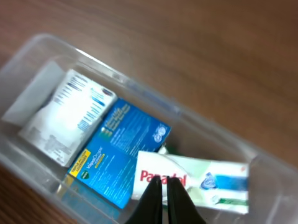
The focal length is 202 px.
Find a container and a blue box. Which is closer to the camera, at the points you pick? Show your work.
Container: at (270, 163), depth ≈ 27.4 cm
Blue box: at (119, 152), depth ≈ 24.4 cm
Depths: 24.4 < 27.4
Closer to the camera: blue box
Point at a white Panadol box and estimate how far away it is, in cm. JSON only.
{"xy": [212, 180], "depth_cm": 20.9}
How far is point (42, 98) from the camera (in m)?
0.264
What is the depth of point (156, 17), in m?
0.356
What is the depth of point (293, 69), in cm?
31.8
